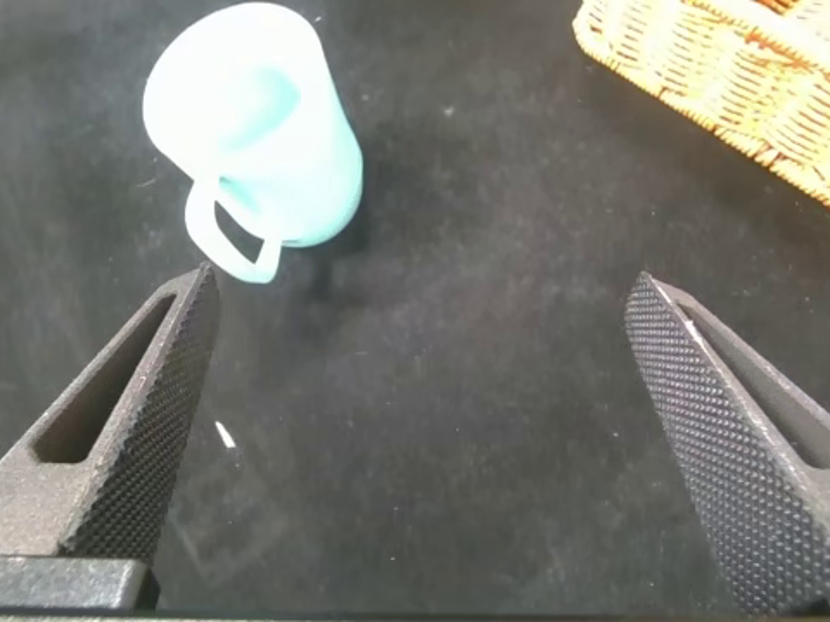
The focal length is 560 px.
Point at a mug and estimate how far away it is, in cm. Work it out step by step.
Pixel: (242, 114)
Opposite edges: (183, 170), (341, 107)
Size in pixels = sqrt((341 - 183)^2 + (170 - 107)^2) = 170 px
Actual size ≈ 7.3 cm
Depth = focal length * actual size / size in pixels = 560 * 7.3 / 170 = 24.0 cm
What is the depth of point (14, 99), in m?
0.393
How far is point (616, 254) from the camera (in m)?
0.259
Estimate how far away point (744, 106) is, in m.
0.244
